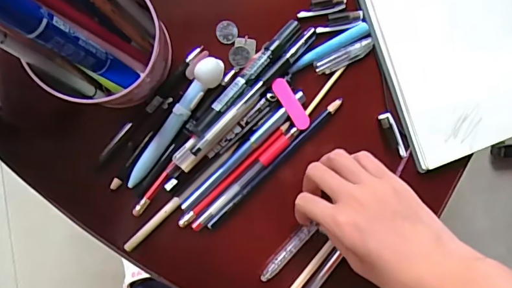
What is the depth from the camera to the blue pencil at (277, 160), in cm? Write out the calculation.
Edges: (207, 225), (340, 98)
Actual size across the line of sight: about 16.1 cm
Apparent size = sqrt((340 - 207)^2 + (225 - 98)^2) = 184 px
Focal length: about 430 px
Depth = focal length * actual size / apparent size = 430 * 16.1 / 184 = 37.6 cm
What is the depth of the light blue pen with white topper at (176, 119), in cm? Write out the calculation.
Edges: (212, 56), (132, 188)
Actual size across the line of sight: about 12.8 cm
Apparent size = sqrt((212 - 132)^2 + (188 - 56)^2) = 154 px
Depth = focal length * actual size / apparent size = 430 * 12.8 / 154 = 35.7 cm
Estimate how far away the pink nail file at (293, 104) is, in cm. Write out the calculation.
Edges: (275, 79), (307, 128)
Actual size across the line of sight: about 5.0 cm
Apparent size = sqrt((307 - 275)^2 + (128 - 79)^2) = 59 px
Depth = focal length * actual size / apparent size = 430 * 5.0 / 59 = 36.4 cm
